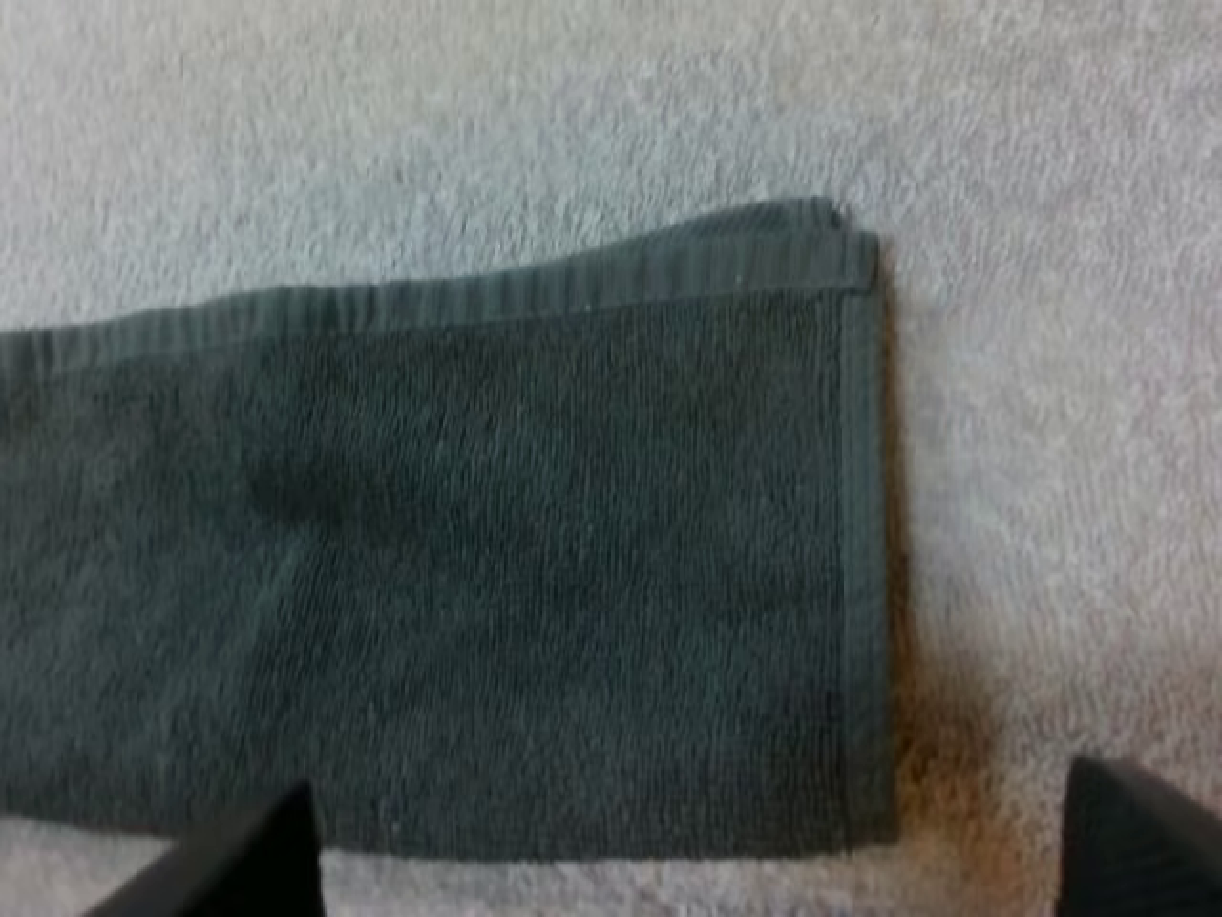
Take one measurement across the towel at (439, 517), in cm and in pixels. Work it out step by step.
True size ≈ 15.0 cm
Opposite edges: (433, 281), (448, 856)
Size in pixels = √((448 - 433)² + (856 - 281)²) = 575 px
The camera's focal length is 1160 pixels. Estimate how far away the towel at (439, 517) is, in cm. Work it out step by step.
Distance from the camera = focal length · true size / size in pixels = 1160 · 15.0 / 575 = 30.3 cm
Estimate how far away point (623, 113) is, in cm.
31.3
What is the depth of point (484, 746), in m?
0.28
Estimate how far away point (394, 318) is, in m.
0.32
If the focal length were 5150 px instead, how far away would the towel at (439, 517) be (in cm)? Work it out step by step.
Distance from the camera = focal length · true size / size in pixels = 5150 · 15.0 / 575 = 134.3 cm
